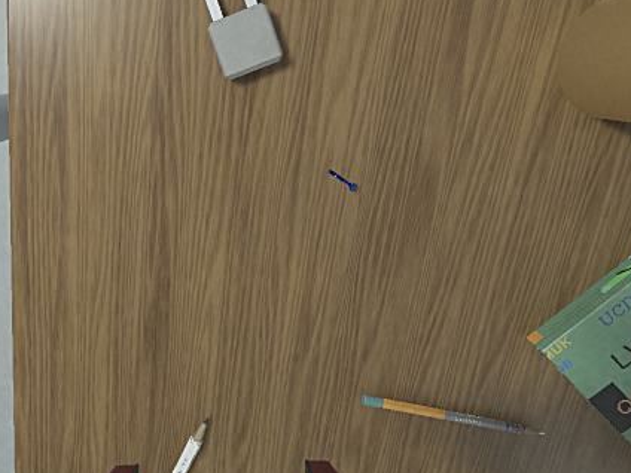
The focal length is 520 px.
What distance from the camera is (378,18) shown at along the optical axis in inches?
13.18

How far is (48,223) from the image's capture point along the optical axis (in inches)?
13.29

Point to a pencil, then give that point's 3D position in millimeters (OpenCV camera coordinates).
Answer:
[180,469], at (-108, 183, 402)

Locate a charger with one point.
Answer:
(243, 34)

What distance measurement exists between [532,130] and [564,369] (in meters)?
0.172

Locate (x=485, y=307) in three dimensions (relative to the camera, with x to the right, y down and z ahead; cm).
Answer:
(11.9, 5.1, 40.8)

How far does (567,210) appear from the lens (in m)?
0.394

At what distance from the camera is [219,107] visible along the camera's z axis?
0.334m

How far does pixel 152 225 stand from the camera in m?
0.350

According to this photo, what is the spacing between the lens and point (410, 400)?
424mm

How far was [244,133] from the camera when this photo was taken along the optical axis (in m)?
0.342

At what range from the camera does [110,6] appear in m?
0.305

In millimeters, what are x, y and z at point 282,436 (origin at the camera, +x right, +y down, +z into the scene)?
(-30, 158, 417)

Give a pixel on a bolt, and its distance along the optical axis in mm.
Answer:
(351,186), 360 mm
